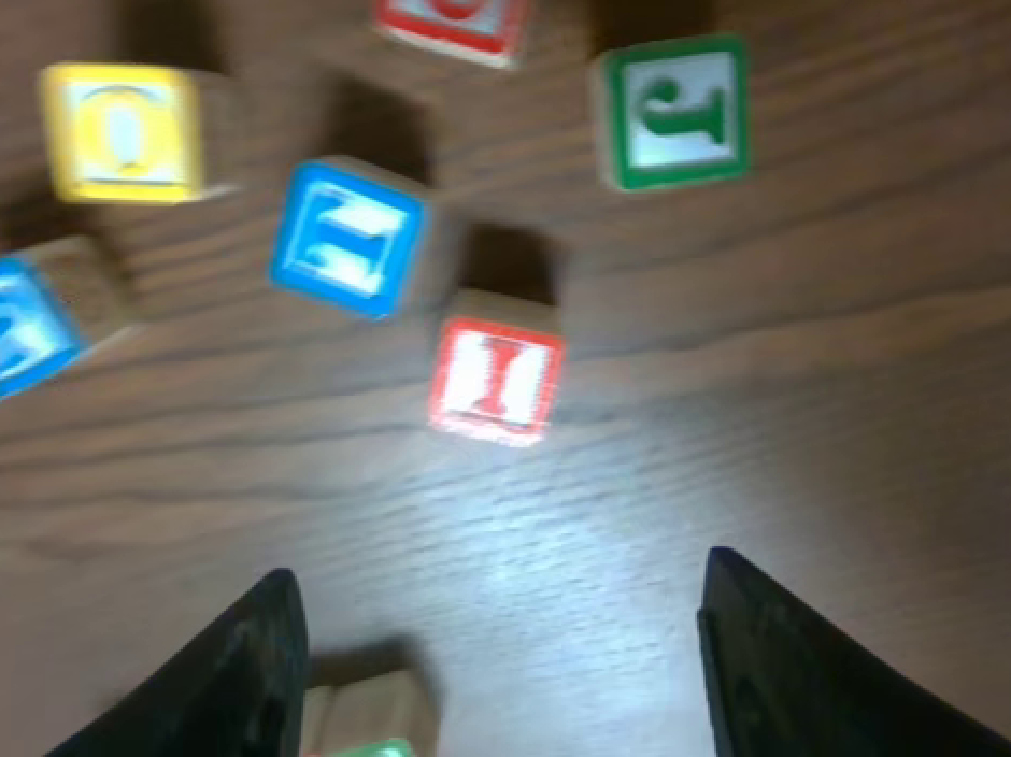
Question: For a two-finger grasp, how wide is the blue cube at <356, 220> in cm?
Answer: About 3.1 cm

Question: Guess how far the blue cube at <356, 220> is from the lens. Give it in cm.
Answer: About 16.3 cm

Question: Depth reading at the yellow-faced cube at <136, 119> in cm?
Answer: About 15.7 cm

